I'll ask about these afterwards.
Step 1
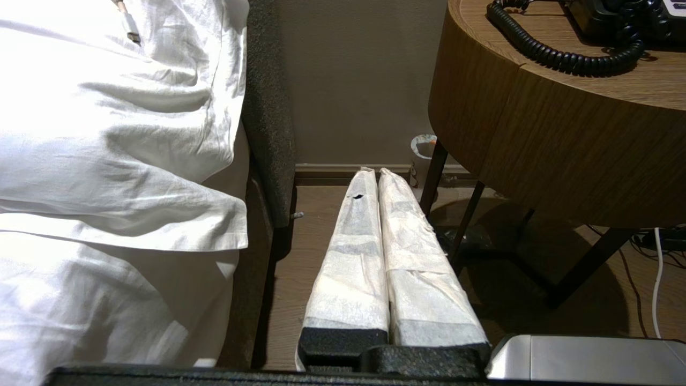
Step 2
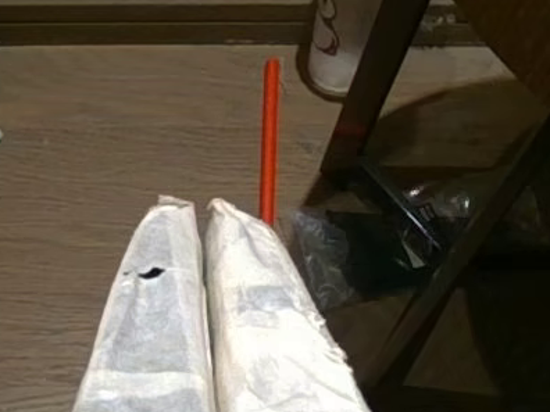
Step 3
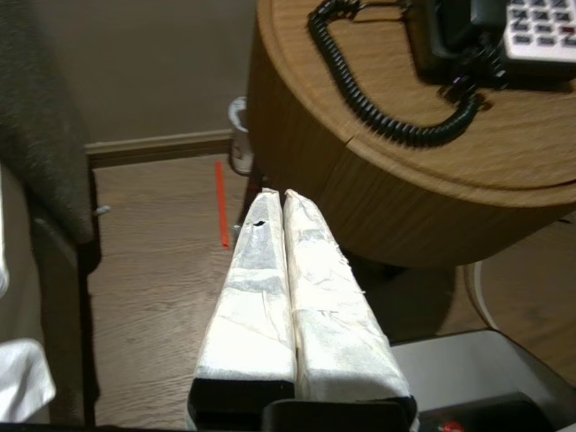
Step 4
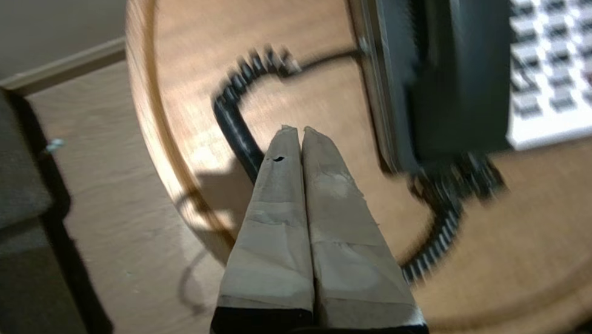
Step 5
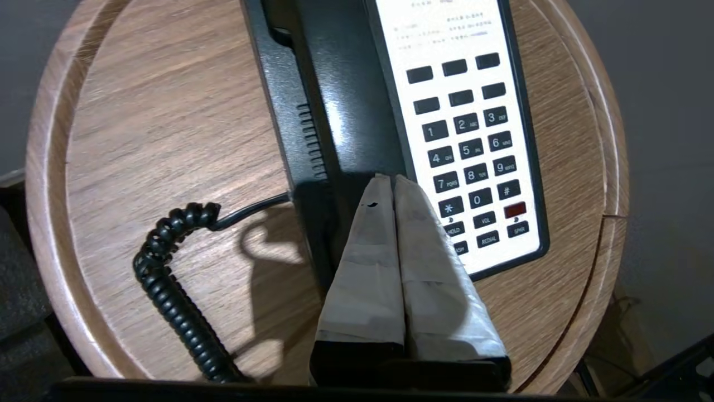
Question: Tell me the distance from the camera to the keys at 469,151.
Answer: about 20.1 centimetres

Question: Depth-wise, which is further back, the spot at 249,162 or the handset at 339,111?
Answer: the spot at 249,162

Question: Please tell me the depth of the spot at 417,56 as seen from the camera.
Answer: about 19.1 centimetres

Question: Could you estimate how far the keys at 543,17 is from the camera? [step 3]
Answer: about 39.6 centimetres

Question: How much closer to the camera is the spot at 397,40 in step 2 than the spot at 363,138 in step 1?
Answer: 26.0 centimetres

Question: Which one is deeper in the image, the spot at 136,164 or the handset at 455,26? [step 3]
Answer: the spot at 136,164

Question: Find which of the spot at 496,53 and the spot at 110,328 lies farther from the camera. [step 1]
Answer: the spot at 496,53

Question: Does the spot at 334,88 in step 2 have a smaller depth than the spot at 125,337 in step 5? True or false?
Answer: false

